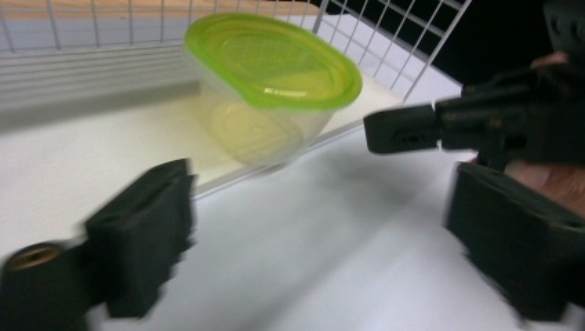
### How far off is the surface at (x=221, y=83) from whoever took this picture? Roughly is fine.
16 centimeters

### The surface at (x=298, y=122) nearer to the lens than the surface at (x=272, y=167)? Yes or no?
yes

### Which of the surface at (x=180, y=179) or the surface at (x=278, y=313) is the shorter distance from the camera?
the surface at (x=180, y=179)

